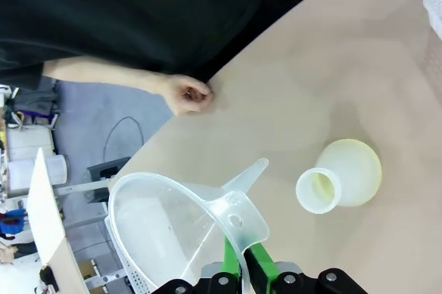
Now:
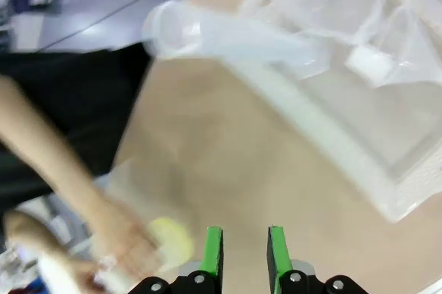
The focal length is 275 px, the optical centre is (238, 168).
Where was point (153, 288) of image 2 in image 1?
on the gripper
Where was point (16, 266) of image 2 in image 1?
[1, 190]
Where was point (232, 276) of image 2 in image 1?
[305, 245]
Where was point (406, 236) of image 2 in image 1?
out of view
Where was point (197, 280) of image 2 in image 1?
on the gripper
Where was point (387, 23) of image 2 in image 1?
out of view
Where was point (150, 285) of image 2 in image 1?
on the gripper
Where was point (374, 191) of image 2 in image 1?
out of view
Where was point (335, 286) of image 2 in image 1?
on the gripper
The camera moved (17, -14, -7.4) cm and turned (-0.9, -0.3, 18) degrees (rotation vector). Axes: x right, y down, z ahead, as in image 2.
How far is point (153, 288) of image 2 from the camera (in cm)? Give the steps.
Same point in image 1: it moves with the camera, so can't triangulate
Depth ≈ 9.2 cm
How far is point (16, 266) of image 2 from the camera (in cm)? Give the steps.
Same point in image 1: (1, 190)
Lens distortion: too large to triangulate
Depth ≈ 284.3 cm
